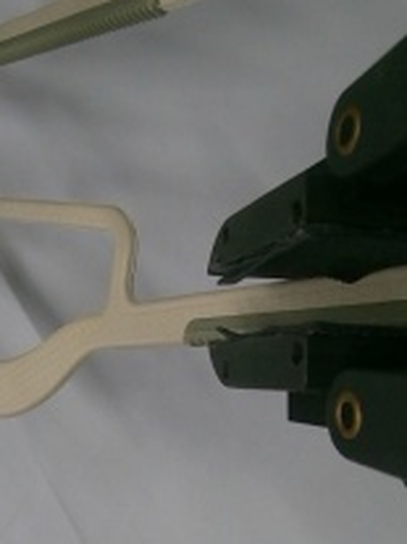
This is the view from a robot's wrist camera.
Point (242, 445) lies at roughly 0.200 metres from the camera.
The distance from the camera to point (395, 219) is 0.078 metres.
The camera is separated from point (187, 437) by 0.214 metres.
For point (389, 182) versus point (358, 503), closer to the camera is point (389, 182).
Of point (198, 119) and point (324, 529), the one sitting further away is point (198, 119).
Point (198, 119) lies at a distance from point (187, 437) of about 0.116 metres.
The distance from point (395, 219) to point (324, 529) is 0.140 metres.
